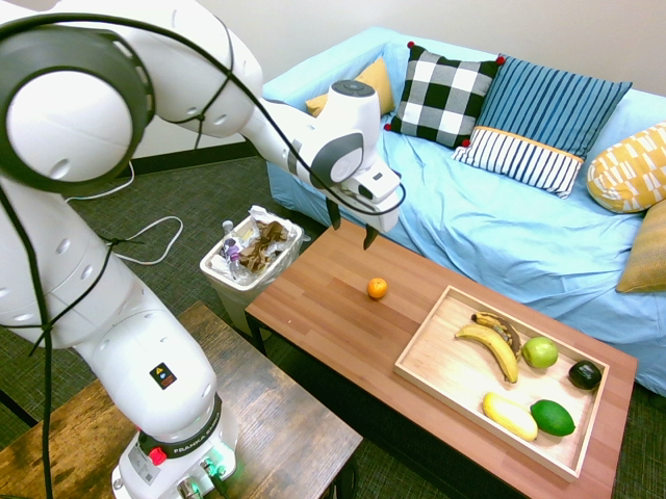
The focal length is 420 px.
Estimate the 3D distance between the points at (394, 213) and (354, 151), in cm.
18.2
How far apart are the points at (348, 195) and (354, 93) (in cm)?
21.9
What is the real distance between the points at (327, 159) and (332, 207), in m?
0.275
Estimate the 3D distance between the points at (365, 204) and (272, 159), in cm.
20.1
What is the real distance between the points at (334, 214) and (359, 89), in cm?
30.9
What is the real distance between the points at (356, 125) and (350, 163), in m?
0.059
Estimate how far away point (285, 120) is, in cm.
65.3
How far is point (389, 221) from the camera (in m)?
0.774
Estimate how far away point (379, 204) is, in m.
0.742
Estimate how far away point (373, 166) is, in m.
0.736
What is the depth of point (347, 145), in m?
0.626
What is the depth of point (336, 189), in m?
0.823
